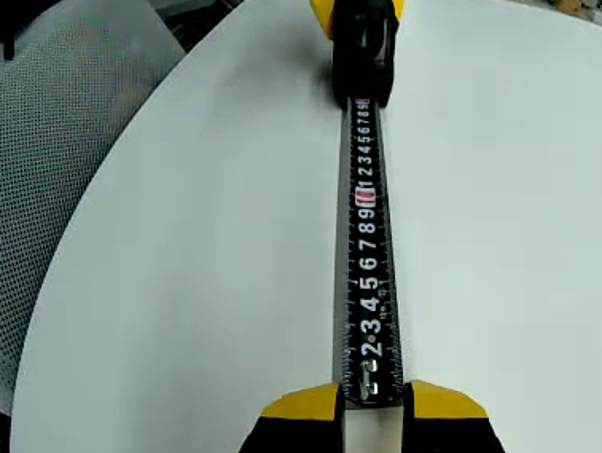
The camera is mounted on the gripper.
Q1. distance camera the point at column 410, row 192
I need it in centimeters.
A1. 18.8 centimeters.

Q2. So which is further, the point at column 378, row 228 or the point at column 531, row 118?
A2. The point at column 531, row 118.

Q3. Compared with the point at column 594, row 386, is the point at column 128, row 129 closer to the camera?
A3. No.

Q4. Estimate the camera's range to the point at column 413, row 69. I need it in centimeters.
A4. 28.1 centimeters.

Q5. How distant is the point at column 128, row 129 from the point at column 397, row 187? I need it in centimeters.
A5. 25.2 centimeters.

